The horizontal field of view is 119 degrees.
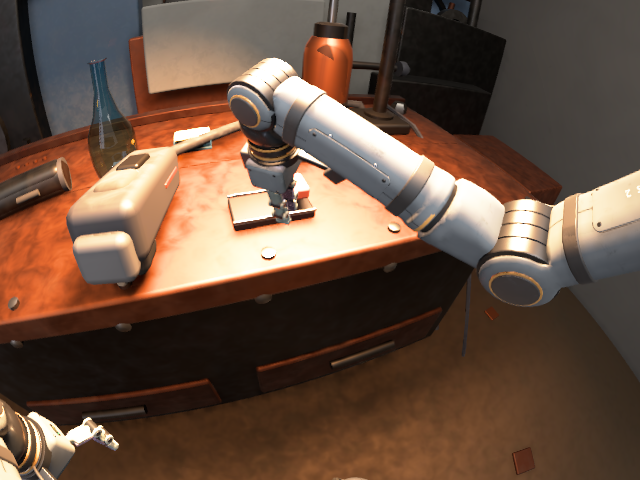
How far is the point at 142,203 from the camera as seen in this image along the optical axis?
1.319 ft

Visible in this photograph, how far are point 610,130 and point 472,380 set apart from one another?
1812mm

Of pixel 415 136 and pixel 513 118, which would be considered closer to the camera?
pixel 415 136

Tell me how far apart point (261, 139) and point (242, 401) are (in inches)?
47.06

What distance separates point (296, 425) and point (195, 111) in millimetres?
1358

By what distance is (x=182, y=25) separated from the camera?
1.07 m

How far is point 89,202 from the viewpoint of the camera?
14.03 inches

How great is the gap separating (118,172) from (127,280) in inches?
7.62

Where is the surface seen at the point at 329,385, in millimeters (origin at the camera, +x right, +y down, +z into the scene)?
(42, 648, 1265)

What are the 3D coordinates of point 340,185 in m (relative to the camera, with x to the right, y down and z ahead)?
(0.054, -0.143, 0.794)

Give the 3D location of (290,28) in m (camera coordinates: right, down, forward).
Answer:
(-0.147, -1.052, 1.275)

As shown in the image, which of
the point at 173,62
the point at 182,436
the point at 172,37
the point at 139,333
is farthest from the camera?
the point at 173,62

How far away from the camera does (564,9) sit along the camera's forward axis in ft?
4.03

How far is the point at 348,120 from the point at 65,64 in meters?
1.81

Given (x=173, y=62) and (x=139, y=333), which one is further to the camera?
(x=173, y=62)

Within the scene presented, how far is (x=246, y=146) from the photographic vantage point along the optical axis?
391mm

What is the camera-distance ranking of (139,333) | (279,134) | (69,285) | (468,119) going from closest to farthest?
(279,134) → (69,285) → (139,333) → (468,119)

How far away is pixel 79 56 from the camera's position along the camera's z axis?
107.3cm

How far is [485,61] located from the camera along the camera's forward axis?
72.89 inches

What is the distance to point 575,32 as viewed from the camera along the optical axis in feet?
4.06

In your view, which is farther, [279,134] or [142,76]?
[142,76]

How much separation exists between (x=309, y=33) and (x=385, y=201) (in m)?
1.45

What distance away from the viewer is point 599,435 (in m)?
0.96
